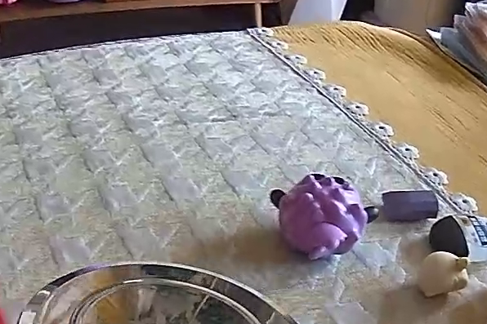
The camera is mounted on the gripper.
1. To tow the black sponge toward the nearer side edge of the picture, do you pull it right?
yes
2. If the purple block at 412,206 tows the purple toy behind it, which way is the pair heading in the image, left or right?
right
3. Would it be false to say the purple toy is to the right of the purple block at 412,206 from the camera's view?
yes
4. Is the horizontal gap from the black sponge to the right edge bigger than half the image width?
no
